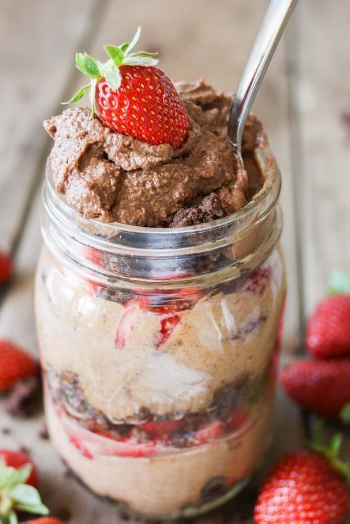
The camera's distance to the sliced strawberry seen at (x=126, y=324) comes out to 32.9 centimetres.
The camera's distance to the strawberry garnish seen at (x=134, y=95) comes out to 31.3 centimetres.
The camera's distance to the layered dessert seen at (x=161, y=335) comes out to 32.8 centimetres.
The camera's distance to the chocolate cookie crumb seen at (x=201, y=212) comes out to 31.9 centimetres.
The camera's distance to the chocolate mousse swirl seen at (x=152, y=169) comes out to 31.5 centimetres.
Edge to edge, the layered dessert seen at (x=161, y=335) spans 8.3 centimetres.
